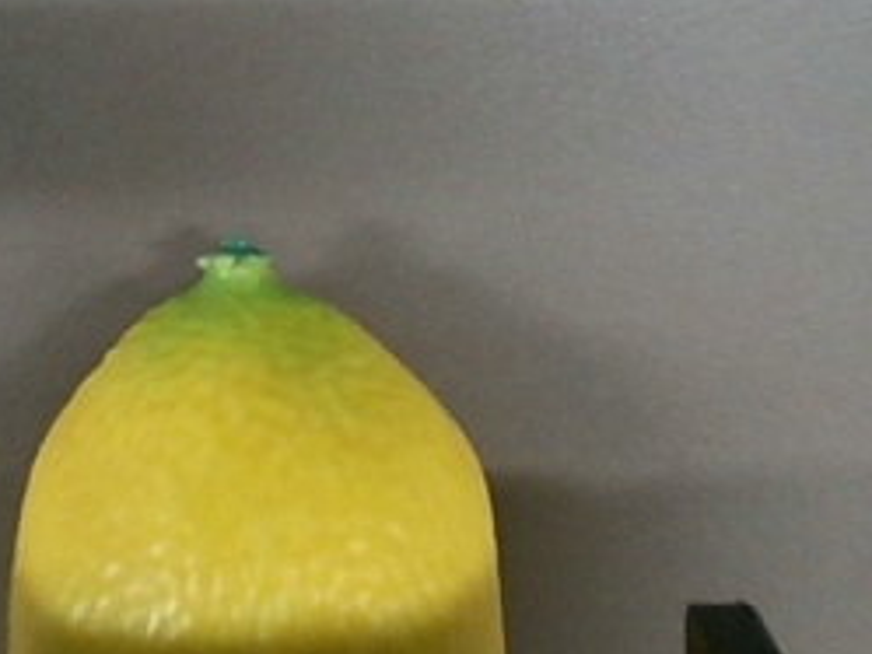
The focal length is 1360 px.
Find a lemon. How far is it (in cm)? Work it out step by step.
Location: (257, 617)
Edges: (12, 605), (499, 605)
Apparent size = 499 - 12 = 487 px
Real size ~ 5.4 cm
Distance from the camera = focal length * real size / apparent size = 1360 * 5.4 / 487 = 15.1 cm
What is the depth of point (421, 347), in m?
0.190
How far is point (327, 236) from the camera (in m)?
0.187
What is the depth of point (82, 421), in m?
0.155
